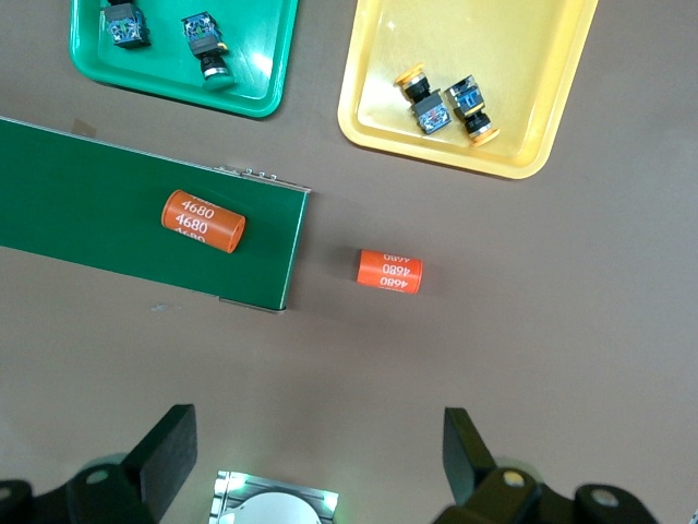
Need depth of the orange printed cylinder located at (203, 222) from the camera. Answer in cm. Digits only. 48.0
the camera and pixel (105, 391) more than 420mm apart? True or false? true
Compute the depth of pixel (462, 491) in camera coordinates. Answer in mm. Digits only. 121
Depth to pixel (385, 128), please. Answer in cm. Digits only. 53.6
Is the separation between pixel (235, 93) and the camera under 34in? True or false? true
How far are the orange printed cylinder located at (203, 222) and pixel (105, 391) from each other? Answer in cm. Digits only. 35.7
